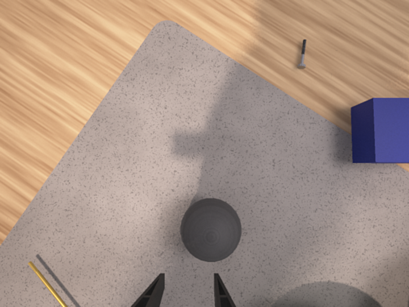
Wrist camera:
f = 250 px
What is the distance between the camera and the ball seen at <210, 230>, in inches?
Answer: 6.8 inches.
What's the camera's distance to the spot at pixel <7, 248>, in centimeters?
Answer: 21.9 centimeters.
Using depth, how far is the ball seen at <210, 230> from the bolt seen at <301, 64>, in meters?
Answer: 0.161 meters.
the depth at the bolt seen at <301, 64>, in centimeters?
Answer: 22.0 centimeters.
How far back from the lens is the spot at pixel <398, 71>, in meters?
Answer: 0.227 meters.
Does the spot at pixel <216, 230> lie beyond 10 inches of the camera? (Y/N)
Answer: N.
